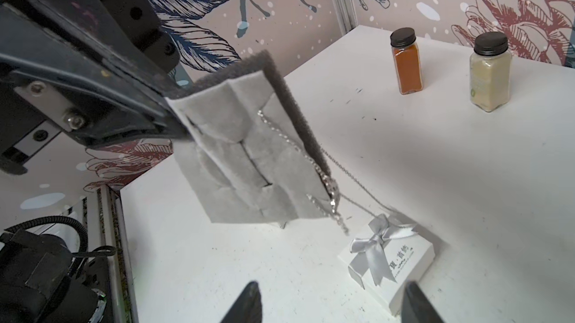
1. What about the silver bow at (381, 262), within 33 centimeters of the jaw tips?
Yes.
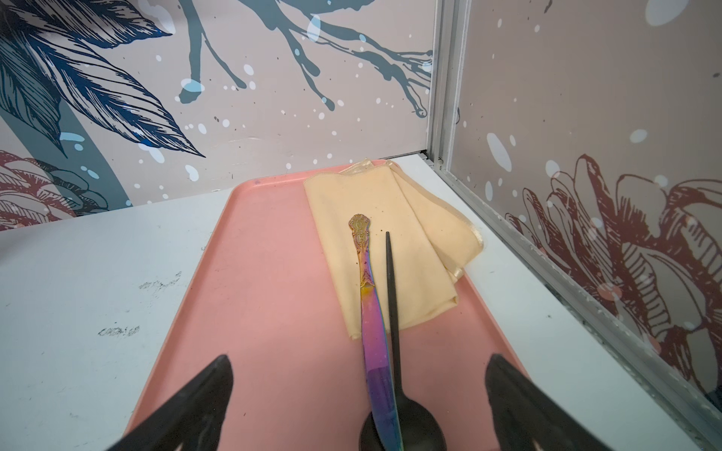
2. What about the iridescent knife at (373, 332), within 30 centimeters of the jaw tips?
Yes.
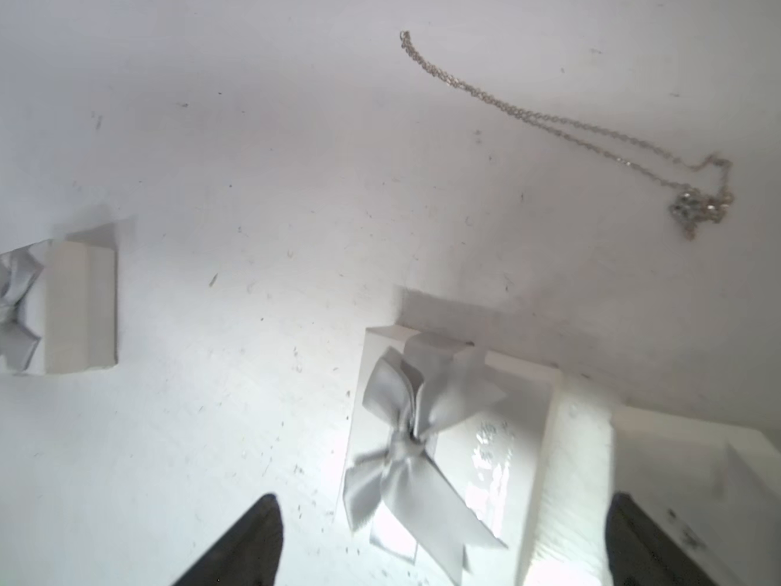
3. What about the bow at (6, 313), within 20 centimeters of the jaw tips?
No.
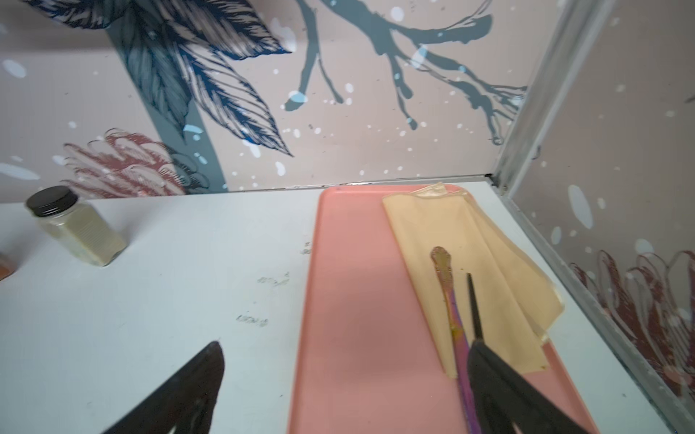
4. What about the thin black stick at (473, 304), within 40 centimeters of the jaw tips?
Yes.
